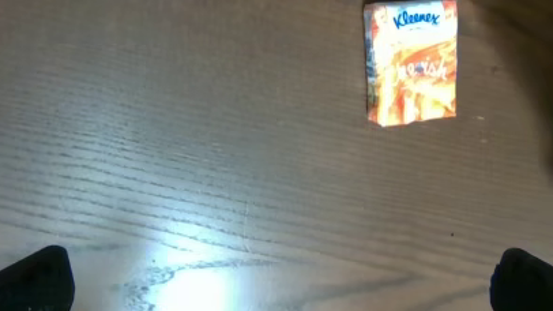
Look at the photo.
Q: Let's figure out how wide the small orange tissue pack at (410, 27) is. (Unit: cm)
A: 5.7 cm
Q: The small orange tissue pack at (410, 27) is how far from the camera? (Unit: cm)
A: 26.1 cm
